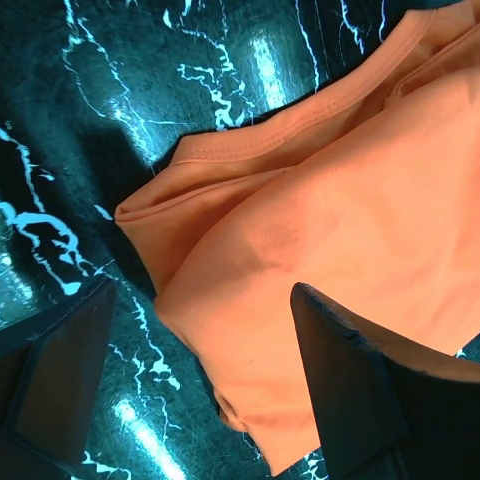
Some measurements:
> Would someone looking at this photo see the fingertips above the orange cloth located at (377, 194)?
No.
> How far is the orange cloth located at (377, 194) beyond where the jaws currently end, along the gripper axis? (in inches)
Around 2.4 inches to go.
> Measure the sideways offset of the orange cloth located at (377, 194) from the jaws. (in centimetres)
8.4 centimetres to the right, more or less.
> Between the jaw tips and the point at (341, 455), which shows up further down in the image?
The point at (341, 455) is further down in the image.
